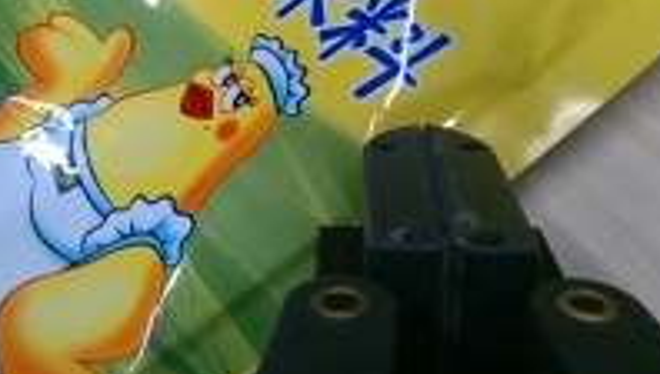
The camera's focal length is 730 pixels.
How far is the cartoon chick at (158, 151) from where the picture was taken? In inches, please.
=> Somewhere near 5.1 inches.
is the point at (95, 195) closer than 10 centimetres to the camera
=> Nope.
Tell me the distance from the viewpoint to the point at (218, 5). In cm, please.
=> Approximately 13.5 centimetres.
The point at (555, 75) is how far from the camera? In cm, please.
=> Around 13.3 centimetres.
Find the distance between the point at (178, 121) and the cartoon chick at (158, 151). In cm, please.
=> Estimated: 0.6 centimetres.
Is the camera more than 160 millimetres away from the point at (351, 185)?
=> Nope.
